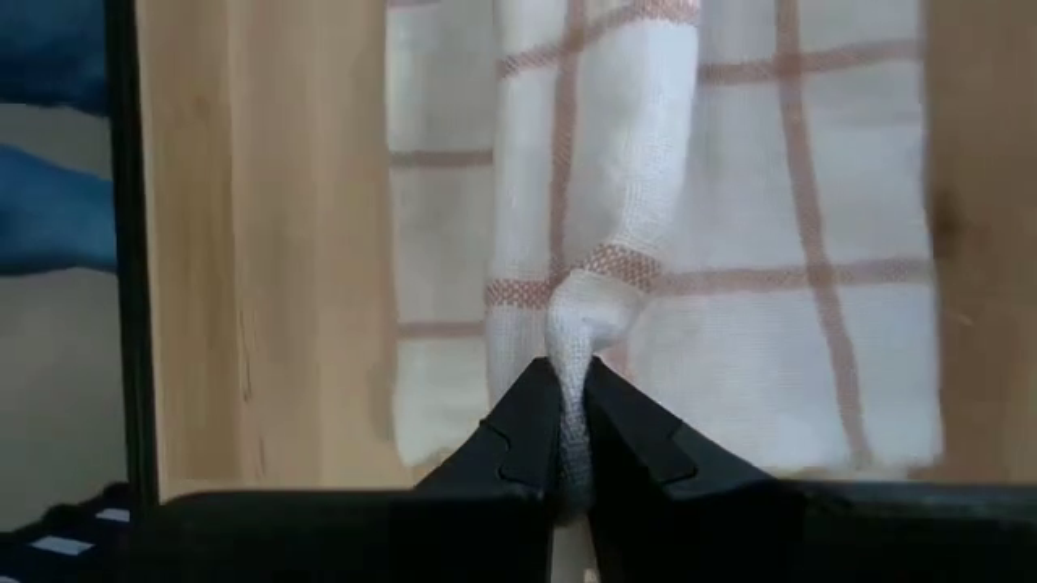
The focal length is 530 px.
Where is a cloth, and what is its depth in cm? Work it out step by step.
Position in the image: (692, 253)
Opposite edges: (396, 256), (929, 245)
Size in the image = √((929 − 396)² + (256 − 245)²) = 533 px
Actual size ≈ 18.2 cm
Depth = focal length × actual size / size in the image = 530 × 18.2 / 533 = 18.1 cm
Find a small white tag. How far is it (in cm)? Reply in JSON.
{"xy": [70, 548], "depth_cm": 36.0}
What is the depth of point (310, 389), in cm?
22.4
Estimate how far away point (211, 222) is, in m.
0.23
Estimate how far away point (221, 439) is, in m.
0.24
